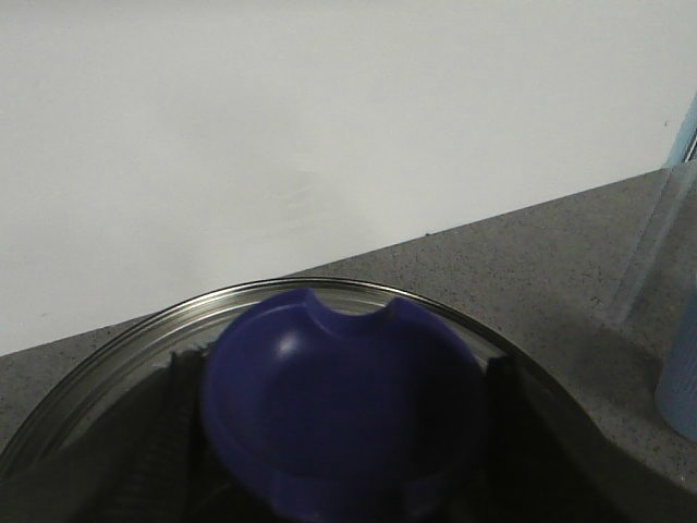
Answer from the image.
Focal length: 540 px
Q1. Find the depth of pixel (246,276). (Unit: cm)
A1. 44.3 centimeters

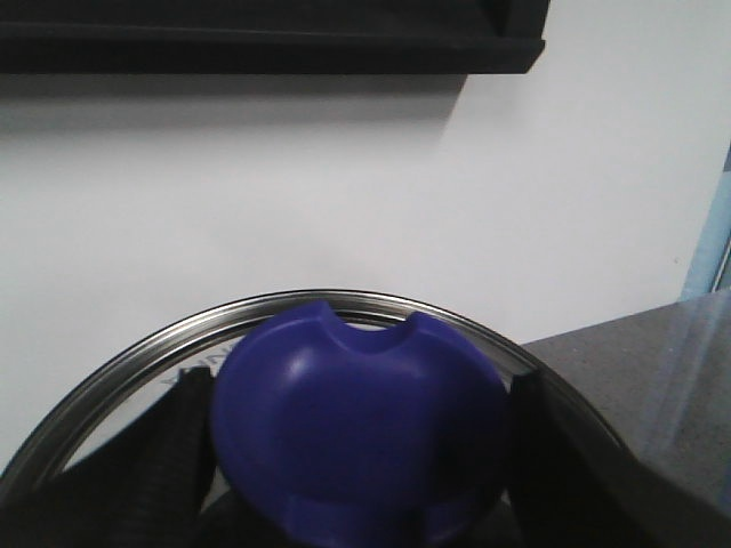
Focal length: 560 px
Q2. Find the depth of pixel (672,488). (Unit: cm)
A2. 7.9 centimeters

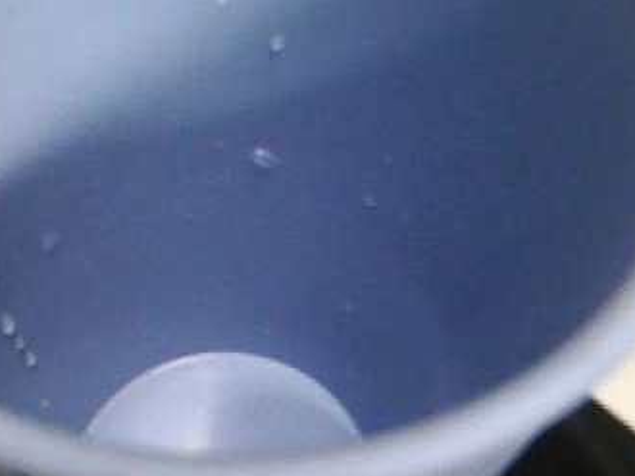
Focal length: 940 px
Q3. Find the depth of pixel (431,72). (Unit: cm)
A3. 13.0 centimeters

